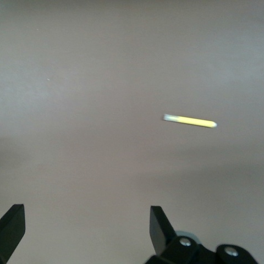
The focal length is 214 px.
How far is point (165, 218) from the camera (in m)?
0.128
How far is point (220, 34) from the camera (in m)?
0.534
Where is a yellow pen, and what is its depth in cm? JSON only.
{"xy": [190, 121], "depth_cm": 56.1}
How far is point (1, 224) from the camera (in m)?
0.121
